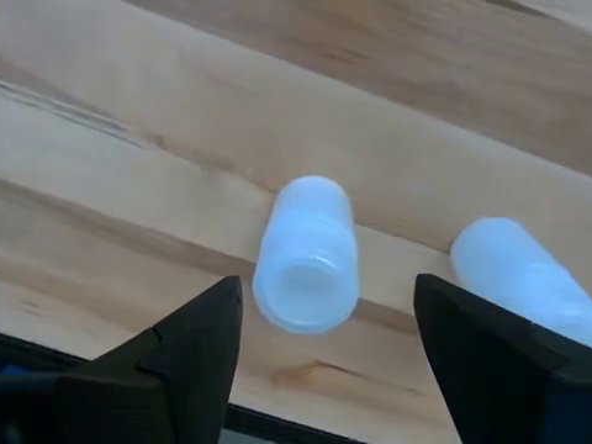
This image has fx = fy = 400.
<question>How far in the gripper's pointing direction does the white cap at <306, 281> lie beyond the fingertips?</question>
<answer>0.7 cm along the approach axis.</answer>
